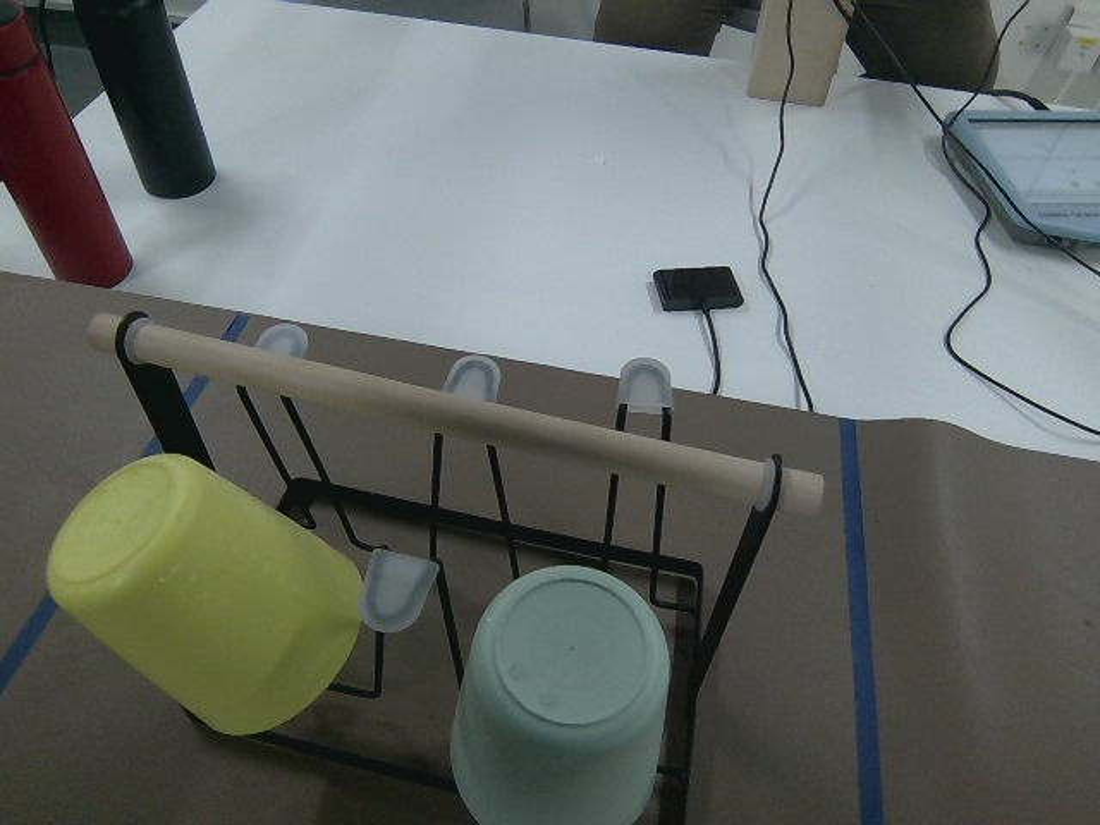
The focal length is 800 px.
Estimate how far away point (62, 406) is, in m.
0.479
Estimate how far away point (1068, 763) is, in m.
0.366
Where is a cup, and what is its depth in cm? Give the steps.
Position in the image: (219, 597)
Edges: (86, 496), (330, 681)
Apparent span = √((330 − 86)² + (681 − 496)²) = 306 px
True span ≈ 10.2 cm
Depth = focal length × true span / apparent span = 800 × 10.2 / 306 = 26.7 cm
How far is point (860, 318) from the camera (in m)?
0.723
